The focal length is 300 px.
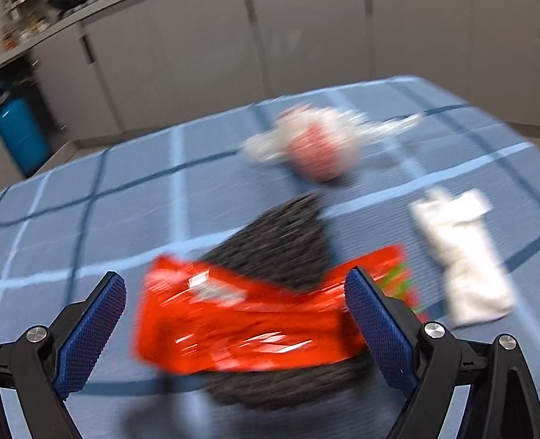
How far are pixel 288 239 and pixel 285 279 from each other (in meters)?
0.024

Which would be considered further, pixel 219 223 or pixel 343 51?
pixel 343 51

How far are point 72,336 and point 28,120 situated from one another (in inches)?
71.46

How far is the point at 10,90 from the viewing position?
1079 mm

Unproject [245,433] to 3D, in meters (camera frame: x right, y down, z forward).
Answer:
(-0.008, 0.110, 0.123)

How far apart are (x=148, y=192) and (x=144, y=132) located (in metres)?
1.279

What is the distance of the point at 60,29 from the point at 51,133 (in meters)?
0.709

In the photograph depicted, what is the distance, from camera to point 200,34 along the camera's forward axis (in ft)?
3.173

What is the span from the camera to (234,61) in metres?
1.041

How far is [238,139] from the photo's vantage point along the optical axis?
308 millimetres

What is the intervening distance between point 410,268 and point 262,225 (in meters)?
0.102

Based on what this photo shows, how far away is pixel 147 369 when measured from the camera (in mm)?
152

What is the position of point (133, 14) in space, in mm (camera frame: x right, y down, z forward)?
(-540, -838, 907)

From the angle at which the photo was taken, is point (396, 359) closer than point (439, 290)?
Yes

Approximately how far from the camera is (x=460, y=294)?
146mm

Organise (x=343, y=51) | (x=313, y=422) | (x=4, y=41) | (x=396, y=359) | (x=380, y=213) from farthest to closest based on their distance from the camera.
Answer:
(x=4, y=41), (x=343, y=51), (x=380, y=213), (x=313, y=422), (x=396, y=359)

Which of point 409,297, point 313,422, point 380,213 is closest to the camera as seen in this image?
point 313,422

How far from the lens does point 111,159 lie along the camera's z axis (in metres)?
0.332

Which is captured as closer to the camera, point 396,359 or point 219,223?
point 396,359

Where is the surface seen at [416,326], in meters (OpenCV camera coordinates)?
(0.046, 0.033, 0.080)

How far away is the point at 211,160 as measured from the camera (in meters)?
0.288

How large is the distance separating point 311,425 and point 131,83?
4.681 feet

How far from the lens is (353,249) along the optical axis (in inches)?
7.84
